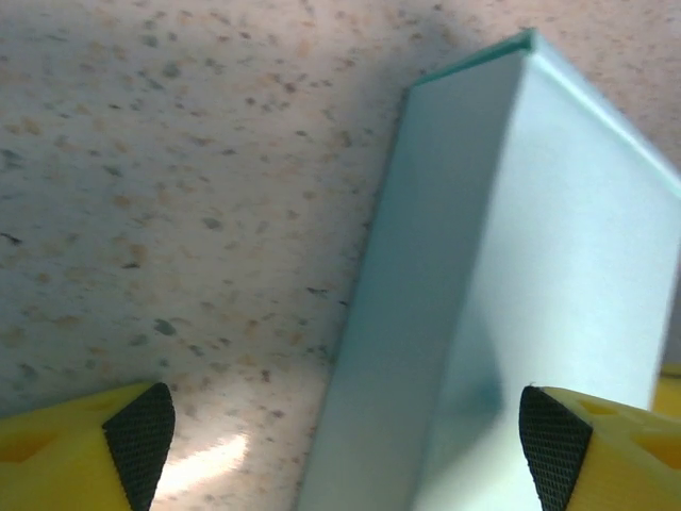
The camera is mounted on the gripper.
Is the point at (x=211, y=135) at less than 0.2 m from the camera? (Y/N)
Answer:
Y
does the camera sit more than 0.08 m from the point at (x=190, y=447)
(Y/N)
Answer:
Y
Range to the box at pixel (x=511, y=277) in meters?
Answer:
around 0.094 m
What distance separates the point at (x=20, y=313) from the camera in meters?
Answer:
around 0.081 m
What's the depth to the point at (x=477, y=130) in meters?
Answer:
around 0.096 m
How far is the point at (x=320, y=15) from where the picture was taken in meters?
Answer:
around 0.110 m
